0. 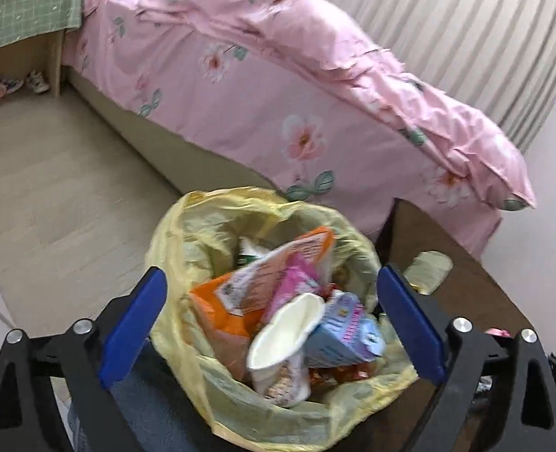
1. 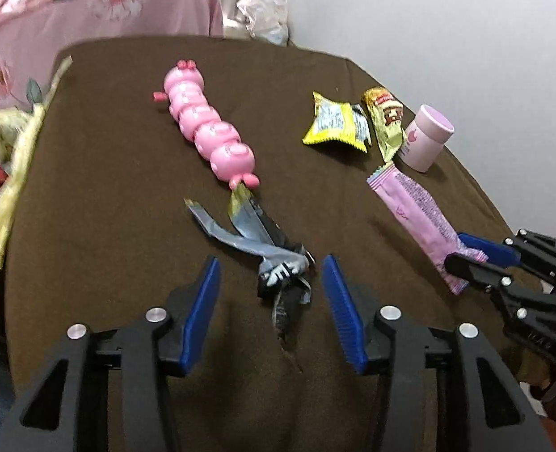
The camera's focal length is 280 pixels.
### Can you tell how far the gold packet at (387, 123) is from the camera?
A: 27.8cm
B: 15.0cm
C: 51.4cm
A: 27.8cm

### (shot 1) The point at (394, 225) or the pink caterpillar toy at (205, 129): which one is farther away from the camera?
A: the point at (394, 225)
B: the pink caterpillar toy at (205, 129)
A: the point at (394, 225)

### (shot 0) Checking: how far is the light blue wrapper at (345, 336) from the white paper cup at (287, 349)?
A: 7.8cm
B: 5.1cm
B: 5.1cm

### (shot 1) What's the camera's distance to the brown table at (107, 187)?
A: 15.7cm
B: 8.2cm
A: 15.7cm

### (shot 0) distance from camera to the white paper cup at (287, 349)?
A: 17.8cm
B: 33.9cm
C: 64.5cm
A: 17.8cm

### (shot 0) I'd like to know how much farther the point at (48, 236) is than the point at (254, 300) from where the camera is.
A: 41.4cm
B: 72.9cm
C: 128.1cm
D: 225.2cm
A: 41.4cm

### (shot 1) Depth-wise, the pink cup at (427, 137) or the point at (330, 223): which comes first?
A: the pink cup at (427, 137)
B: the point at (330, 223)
B: the point at (330, 223)

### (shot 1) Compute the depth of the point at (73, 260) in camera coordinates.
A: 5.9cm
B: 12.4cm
B: 12.4cm

